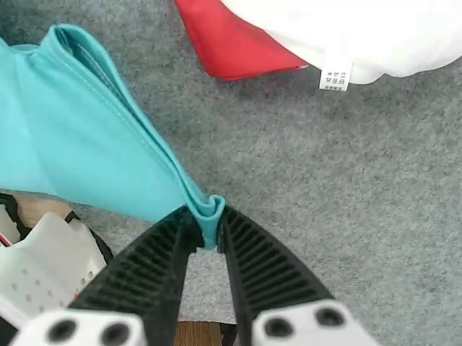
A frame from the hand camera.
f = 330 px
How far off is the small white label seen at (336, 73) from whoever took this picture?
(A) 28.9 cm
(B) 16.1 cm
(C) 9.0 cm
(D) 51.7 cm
(B)
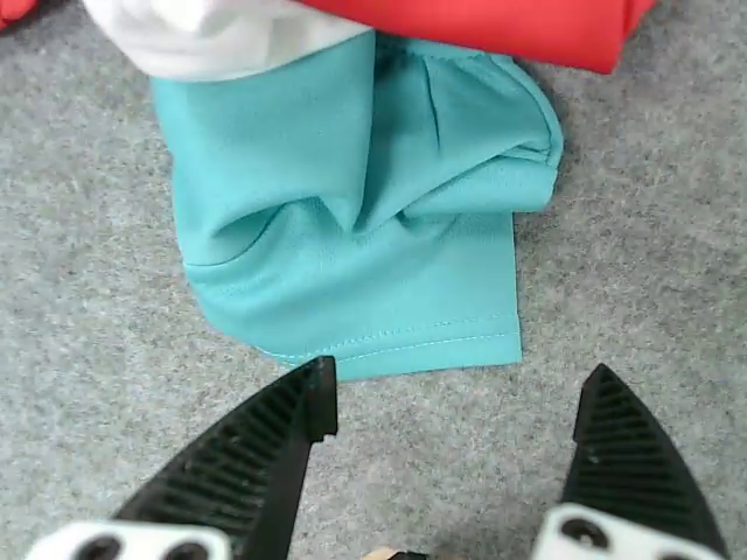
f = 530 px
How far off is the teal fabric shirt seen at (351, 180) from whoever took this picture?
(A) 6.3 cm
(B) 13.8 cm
(B)
